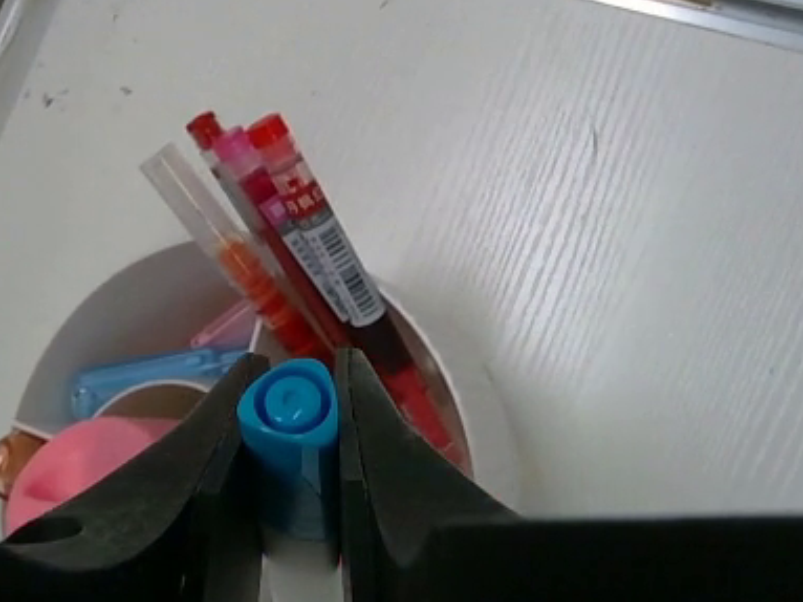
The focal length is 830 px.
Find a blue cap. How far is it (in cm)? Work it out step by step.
Pixel: (290, 405)
Opposite edges: (288, 361), (288, 533)
Size in pixels = 533 − 361 = 172 px
Real size ≈ 2.5 cm
Distance = focal length × real size ÷ size in pixels = 830 × 2.5 ÷ 172 = 12.1 cm
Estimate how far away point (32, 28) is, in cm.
42.2
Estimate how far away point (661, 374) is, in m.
0.276
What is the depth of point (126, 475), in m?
0.091
